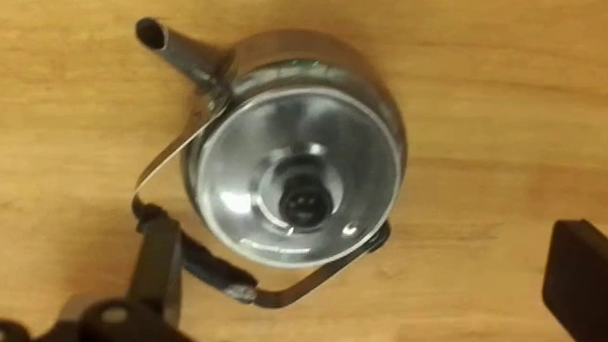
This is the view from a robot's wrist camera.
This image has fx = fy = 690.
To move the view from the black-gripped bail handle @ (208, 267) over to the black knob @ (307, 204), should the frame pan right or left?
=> right
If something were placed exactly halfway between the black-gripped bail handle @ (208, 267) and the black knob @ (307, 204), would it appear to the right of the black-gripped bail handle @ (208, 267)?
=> yes
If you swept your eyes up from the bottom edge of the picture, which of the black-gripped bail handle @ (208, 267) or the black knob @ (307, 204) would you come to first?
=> the black-gripped bail handle
